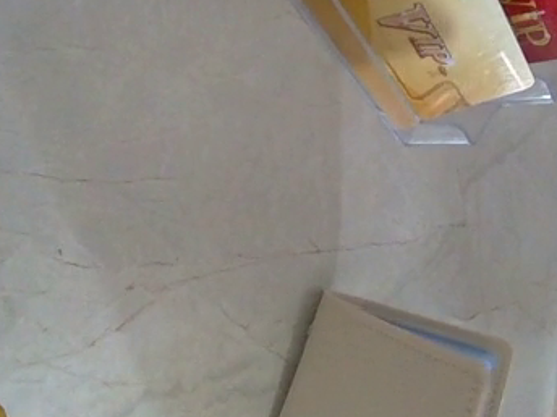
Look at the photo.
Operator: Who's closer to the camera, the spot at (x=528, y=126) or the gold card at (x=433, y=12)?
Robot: the gold card at (x=433, y=12)
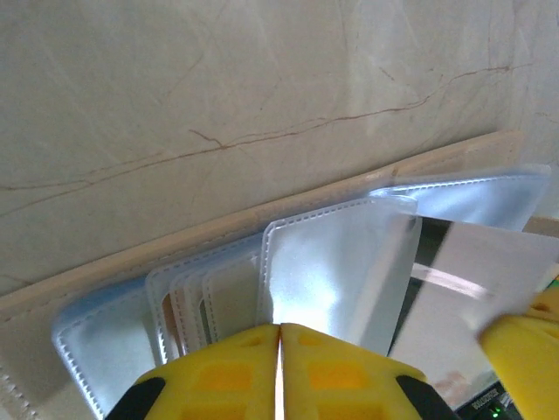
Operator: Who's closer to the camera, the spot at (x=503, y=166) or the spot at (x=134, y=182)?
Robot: the spot at (x=134, y=182)
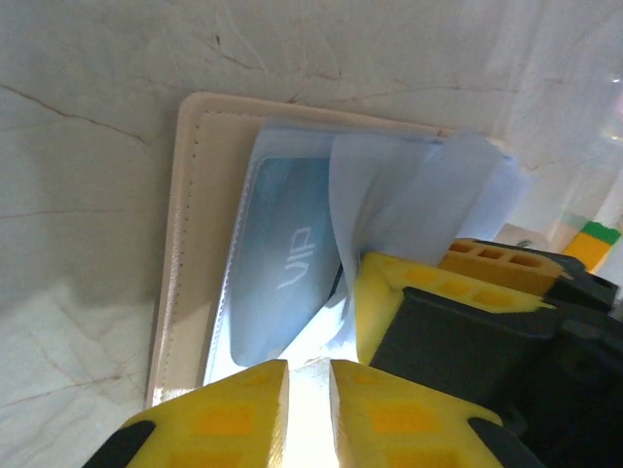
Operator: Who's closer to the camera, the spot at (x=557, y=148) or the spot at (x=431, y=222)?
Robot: the spot at (x=431, y=222)
